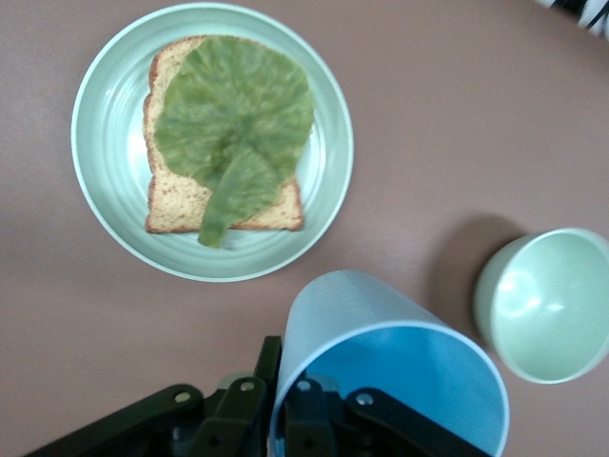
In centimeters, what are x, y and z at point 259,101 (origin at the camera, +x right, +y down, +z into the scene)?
(-3.5, -9.5, 26.7)

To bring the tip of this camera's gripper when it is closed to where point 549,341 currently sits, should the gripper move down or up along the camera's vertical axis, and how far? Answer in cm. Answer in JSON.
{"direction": "down", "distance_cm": 4.1}

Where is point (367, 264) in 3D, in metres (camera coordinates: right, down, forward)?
(0.054, 0.028, 0.329)

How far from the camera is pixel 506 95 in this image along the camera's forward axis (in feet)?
1.128

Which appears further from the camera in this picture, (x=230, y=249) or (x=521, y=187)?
(x=521, y=187)

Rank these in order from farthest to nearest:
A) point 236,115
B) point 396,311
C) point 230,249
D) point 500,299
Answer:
point 500,299
point 230,249
point 236,115
point 396,311

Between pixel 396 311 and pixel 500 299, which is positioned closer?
pixel 396 311

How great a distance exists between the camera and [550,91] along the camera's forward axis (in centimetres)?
35.4

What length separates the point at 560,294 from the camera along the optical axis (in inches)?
13.88

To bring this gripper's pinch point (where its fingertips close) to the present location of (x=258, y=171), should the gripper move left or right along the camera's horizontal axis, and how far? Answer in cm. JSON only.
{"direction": "left", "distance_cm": 2.4}

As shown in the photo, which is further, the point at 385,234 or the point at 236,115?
the point at 385,234

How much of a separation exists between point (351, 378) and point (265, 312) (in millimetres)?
126

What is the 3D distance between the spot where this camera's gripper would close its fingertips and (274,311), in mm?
151

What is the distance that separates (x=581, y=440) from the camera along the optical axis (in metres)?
0.405

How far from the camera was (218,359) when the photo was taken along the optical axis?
1.008 feet

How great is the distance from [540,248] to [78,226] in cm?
39.3

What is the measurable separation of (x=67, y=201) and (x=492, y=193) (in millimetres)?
364

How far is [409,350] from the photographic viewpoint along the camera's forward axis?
18.7 cm

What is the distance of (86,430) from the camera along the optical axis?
96 mm

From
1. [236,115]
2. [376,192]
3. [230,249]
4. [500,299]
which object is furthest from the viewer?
[500,299]

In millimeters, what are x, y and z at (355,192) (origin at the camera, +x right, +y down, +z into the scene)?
(41, -34, 320)

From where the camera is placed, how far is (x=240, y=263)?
0.952ft

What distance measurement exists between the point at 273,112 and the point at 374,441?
0.739ft

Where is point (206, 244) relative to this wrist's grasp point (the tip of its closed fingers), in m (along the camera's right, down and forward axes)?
(-0.062, -0.054, 0.099)

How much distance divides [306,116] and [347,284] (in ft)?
0.485

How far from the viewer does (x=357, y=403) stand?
10.9cm

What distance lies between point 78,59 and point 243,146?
0.135 meters
